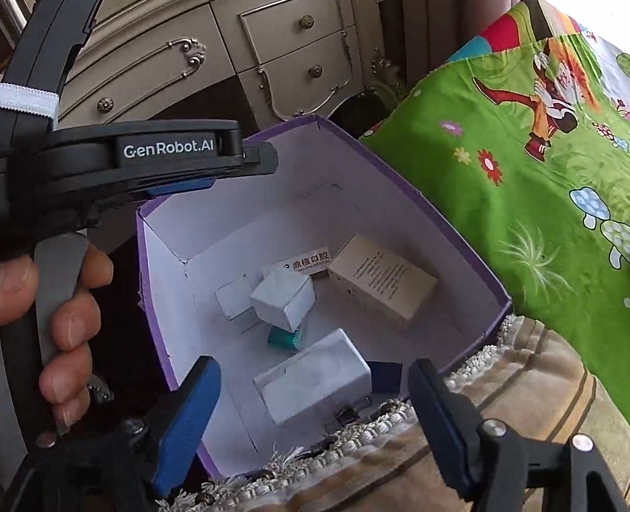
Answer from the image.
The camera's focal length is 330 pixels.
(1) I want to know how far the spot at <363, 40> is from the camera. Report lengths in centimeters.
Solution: 58.9
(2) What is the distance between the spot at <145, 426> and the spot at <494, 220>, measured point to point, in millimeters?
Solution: 263
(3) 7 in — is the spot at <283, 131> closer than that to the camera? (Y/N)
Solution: N.
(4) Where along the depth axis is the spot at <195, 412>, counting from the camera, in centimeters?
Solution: 8.4
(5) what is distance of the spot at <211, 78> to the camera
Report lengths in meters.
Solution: 0.485
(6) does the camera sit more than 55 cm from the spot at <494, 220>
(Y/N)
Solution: N.
